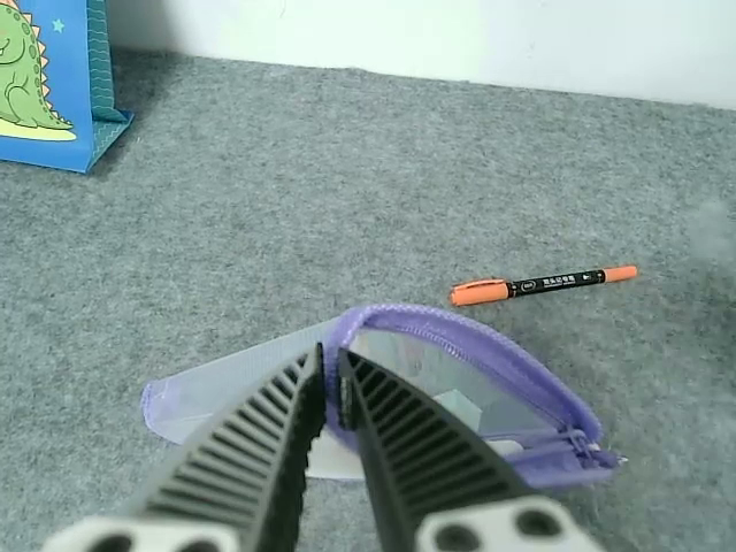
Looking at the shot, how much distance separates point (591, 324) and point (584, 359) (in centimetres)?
2.2

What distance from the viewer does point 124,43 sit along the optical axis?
0.356 m

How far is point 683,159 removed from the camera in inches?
13.99

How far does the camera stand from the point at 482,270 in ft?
1.060

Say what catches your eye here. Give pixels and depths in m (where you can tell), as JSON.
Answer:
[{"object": "worktop", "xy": [345, 171], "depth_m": 0.333}, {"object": "pouch", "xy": [484, 391]}, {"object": "pen", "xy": [541, 284], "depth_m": 0.312}]

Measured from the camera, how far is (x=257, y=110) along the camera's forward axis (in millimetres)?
342

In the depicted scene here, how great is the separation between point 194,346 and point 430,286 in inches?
5.56

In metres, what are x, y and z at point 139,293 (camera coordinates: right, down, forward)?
(-0.123, 0.013, 0.298)

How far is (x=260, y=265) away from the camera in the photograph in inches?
12.21

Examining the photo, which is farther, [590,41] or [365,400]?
[590,41]

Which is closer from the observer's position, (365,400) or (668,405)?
(365,400)

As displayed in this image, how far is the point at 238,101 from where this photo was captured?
0.343 metres

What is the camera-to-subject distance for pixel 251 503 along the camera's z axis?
0.083 m

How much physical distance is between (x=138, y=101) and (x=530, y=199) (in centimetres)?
26.1

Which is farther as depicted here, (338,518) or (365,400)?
(338,518)

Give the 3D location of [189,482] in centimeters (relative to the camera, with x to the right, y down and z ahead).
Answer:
(-2.8, 3.6, 9.0)

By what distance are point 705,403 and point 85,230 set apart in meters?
0.374

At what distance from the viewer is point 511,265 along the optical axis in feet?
1.068
